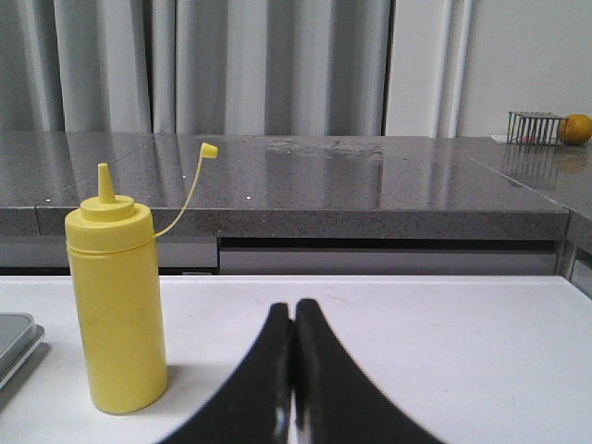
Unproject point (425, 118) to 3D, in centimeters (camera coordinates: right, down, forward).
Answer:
(33.0, -23.1, 114.4)

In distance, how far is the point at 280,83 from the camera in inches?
46.41

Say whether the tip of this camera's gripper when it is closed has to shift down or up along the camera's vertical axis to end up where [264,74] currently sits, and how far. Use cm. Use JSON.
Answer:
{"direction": "up", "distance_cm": 37.1}

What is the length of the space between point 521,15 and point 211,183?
86.8cm

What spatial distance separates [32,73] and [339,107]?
774 mm

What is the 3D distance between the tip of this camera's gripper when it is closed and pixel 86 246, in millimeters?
253

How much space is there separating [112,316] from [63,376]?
0.416 ft

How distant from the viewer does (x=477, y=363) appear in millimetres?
439

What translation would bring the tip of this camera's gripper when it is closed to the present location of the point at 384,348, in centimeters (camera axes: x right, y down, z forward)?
(8.9, 10.6, 34.3)

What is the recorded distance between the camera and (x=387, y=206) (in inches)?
23.51

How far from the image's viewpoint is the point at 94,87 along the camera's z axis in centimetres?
117.5

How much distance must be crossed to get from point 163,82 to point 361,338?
2.914ft

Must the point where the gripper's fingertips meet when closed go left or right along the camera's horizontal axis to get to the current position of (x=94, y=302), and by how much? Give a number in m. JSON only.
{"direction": "left", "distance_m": 0.147}

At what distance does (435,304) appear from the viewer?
542 millimetres

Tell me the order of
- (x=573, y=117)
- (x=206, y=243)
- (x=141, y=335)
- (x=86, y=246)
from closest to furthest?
(x=86, y=246), (x=141, y=335), (x=206, y=243), (x=573, y=117)

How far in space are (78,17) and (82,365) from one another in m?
0.97

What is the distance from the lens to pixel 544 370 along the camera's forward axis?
16.87 inches

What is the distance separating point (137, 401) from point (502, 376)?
32.1cm

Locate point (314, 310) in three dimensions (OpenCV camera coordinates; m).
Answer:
(0.005, 0.023, 0.106)

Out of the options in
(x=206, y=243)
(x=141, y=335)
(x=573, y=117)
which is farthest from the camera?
(x=573, y=117)

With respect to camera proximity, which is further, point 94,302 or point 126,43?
point 126,43

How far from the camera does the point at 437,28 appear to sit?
1.08m

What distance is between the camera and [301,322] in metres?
0.10

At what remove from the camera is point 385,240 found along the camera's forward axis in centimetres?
62.6

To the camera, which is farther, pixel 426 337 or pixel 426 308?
pixel 426 308

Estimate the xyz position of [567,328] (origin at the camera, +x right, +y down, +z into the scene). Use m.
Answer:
(0.296, 0.127, 0.496)

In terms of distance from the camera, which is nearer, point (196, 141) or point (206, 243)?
point (206, 243)
